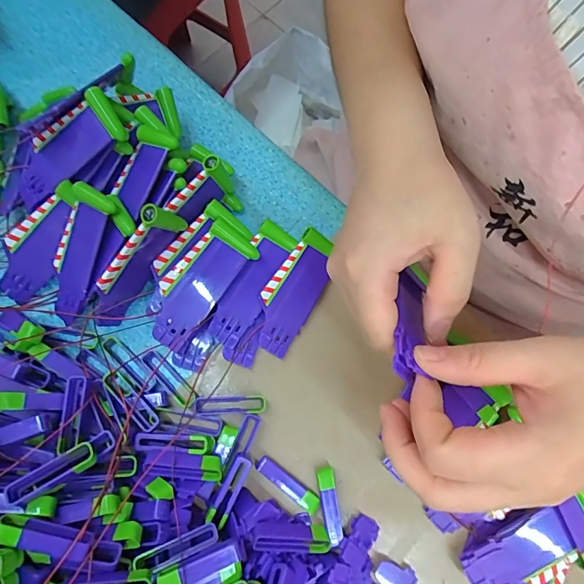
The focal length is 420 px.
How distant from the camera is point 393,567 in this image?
0.26m

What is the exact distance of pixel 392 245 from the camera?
200 mm

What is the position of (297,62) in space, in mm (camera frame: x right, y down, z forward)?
(11, -430, 777)

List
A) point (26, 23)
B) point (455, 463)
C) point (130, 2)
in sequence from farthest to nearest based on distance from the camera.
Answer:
point (130, 2) > point (26, 23) > point (455, 463)

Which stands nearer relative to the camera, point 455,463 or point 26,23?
point 455,463

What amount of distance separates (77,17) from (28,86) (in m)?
0.08

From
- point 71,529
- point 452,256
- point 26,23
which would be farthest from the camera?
point 26,23

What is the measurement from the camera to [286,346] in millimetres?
292

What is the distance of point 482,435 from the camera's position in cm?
17.3

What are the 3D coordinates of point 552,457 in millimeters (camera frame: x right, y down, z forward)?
(101, 64, 161)

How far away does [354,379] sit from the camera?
29.2 centimetres

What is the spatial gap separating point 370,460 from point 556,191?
195 mm

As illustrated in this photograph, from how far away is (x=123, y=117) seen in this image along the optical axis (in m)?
0.29

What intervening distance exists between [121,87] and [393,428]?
0.30 metres

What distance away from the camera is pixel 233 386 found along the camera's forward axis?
28.6cm

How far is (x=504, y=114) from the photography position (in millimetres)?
211

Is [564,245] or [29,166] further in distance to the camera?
[29,166]

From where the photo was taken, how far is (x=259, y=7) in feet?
4.21

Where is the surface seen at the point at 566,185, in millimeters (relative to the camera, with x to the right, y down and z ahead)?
(135, -52, 204)

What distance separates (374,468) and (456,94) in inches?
9.22

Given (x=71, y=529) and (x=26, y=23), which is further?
(x=26, y=23)

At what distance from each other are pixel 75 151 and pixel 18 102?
0.336 feet

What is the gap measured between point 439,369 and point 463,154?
140 millimetres
